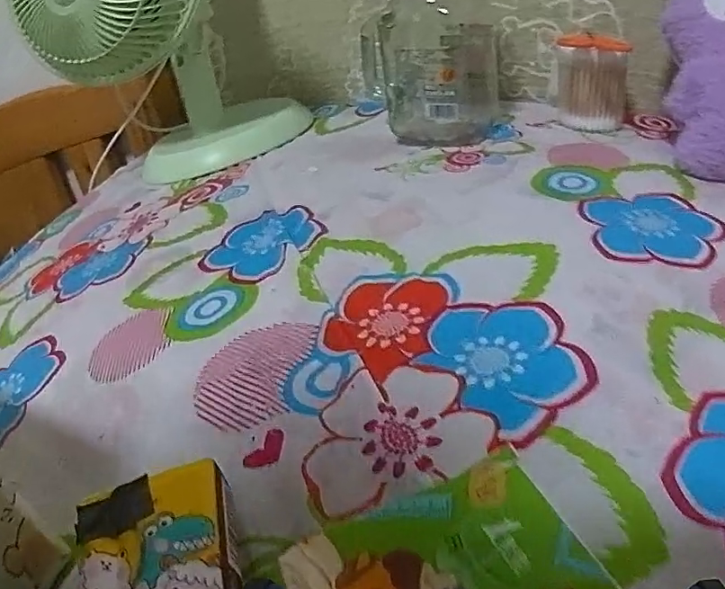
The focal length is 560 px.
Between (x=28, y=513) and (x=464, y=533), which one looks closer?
(x=464, y=533)

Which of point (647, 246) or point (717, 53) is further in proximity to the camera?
point (717, 53)

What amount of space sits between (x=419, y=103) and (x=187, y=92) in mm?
243

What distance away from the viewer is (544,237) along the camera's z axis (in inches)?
10.76

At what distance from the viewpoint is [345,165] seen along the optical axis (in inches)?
16.03

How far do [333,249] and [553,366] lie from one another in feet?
0.477

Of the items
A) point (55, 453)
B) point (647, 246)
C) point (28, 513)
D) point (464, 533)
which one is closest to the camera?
point (464, 533)

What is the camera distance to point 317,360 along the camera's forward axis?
8.85 inches

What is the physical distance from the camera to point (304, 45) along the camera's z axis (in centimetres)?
56.2

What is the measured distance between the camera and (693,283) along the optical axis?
0.224 m

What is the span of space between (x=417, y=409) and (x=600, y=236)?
147mm

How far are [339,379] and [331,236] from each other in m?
0.121

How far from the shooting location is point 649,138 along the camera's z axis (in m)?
0.387

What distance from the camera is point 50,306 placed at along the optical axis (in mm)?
342

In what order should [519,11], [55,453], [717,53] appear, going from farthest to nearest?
[519,11], [717,53], [55,453]

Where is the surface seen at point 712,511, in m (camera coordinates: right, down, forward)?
(0.104, 0.061, 0.131)

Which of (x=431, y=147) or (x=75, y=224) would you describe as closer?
(x=431, y=147)

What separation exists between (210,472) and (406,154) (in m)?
0.309

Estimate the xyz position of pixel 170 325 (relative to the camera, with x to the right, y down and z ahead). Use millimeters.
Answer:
(-99, 12, 275)

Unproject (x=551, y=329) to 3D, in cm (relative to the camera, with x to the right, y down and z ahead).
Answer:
(7.5, 1.3, 21.3)

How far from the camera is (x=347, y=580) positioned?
0.121 meters

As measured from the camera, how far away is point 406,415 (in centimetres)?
19.0

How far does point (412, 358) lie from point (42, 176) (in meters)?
0.849
